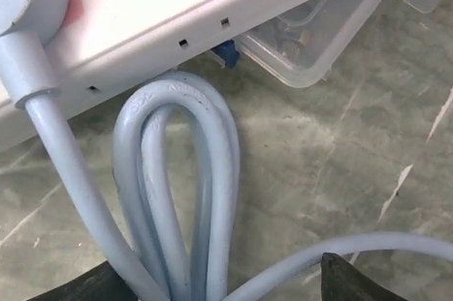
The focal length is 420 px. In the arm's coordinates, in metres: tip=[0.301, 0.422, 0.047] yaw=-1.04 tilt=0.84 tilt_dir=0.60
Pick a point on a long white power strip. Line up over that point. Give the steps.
Long white power strip: pixel (144, 21)
Spot straight below the gripper: (228, 260)
Gap right in the picture ≈ -0.015 m
Gap up in the picture ≈ 0.067 m
Picture right, in the arm's axes = (cos(yaw), sin(yaw)) = (cos(-1.04), sin(-1.04)) = (0.506, -0.862)
Picture up, in the arm's axes = (-sin(yaw), cos(yaw)) = (0.862, 0.506)
Move = gap right · picture right + gap up · picture up = -0.015 · (0.506, -0.862) + 0.067 · (0.862, 0.506) = (0.050, 0.047) m
New position = tip + move = (0.301, 0.422) + (0.050, 0.047) = (0.351, 0.469) m
Distance to move = √(0.050² + 0.047²) = 0.069 m
Already lined up (within 0.02 m)? 0.069 ≥ 0.02, so no
